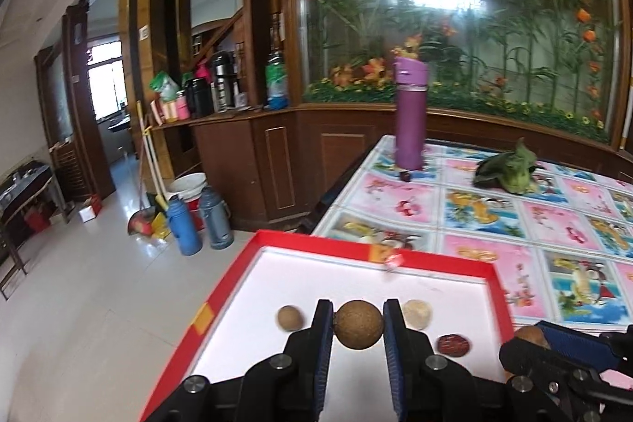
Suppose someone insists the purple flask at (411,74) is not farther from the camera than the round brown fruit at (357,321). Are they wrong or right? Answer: wrong
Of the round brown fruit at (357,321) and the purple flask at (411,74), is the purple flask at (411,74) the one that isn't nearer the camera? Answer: yes
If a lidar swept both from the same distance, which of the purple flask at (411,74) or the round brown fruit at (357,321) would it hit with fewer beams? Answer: the round brown fruit
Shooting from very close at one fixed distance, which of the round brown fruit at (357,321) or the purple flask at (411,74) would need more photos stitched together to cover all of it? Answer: the purple flask
